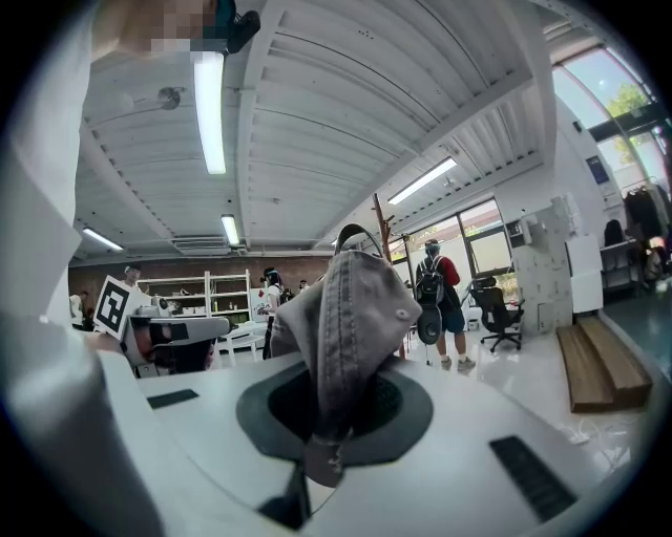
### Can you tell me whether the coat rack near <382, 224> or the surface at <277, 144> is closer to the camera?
The coat rack near <382, 224>

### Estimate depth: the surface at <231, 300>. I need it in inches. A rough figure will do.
148 in

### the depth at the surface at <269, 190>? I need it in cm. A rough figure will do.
235 cm

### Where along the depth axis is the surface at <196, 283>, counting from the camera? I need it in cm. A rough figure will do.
354 cm

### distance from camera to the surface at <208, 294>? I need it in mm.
3177 mm

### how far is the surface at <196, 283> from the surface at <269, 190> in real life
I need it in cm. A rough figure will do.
347 cm

